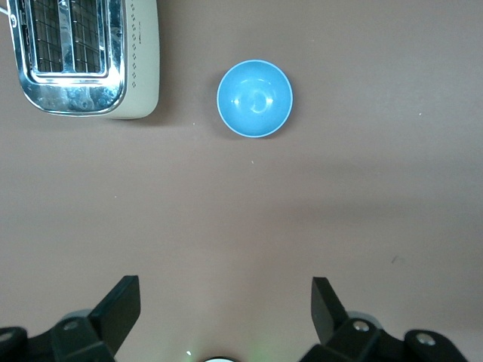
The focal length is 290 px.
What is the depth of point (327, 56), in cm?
55.6
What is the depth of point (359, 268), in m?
0.637
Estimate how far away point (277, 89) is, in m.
0.544
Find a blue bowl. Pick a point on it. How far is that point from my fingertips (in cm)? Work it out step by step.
Where the fingertips would meet: pixel (225, 294), depth ~ 16.4 cm
Blue bowl: pixel (255, 97), depth ~ 56.0 cm
Forward = object depth - fingertip depth = 56.0 - 16.4 = 39.6 cm
Right of the fingertips ~ 3.3 cm
Down from the fingertips ~ -22.8 cm
Straight-line distance = sqrt(forward**2 + right**2 + down**2) = sqrt(39.6**2 + 3.3**2 + (-22.8)**2) = 45.8 cm
